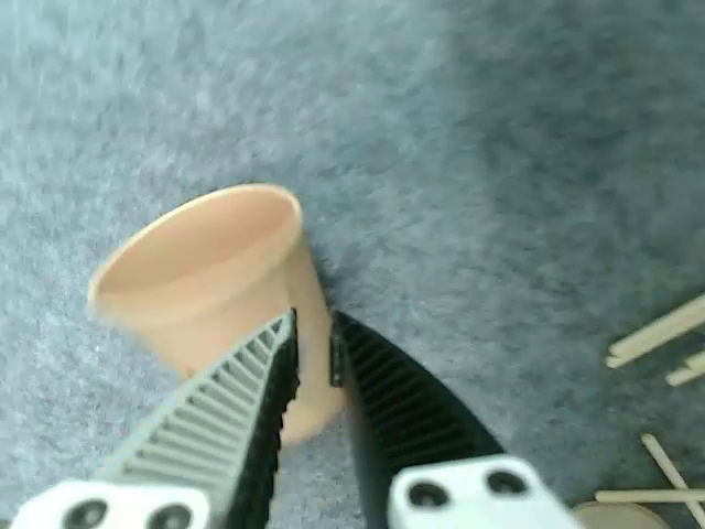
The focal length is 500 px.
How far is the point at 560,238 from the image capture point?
0.208 meters

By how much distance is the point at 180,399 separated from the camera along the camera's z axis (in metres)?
0.098

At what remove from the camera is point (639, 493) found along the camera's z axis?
0.809ft

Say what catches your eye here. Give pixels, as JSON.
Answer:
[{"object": "plain paper cup", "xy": [209, 285]}]

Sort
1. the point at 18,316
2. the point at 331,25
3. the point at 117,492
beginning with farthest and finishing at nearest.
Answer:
1. the point at 18,316
2. the point at 331,25
3. the point at 117,492

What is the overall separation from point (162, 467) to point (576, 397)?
8.14 inches

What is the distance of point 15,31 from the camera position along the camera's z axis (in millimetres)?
183

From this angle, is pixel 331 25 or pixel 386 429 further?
pixel 331 25

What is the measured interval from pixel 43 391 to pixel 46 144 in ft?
0.391

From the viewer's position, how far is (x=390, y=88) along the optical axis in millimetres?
188

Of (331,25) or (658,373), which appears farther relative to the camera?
(658,373)

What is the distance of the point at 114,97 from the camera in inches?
7.53

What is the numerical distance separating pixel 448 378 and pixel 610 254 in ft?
0.290

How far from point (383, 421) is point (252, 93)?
0.142 metres

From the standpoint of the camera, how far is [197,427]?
0.092 m

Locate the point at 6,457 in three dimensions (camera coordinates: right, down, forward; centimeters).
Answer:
(-17.6, 9.7, 25.3)

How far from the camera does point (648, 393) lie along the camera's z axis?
233 mm

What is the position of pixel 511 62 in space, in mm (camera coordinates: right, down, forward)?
(59, -76, 185)
